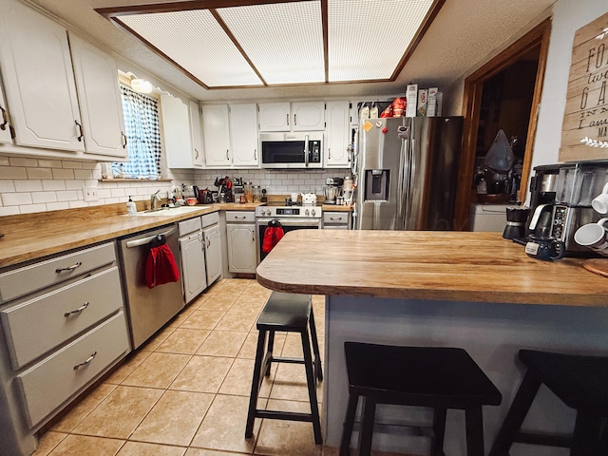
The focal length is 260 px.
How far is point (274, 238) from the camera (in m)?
3.045
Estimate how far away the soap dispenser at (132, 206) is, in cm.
235.4
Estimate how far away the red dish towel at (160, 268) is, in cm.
195.8
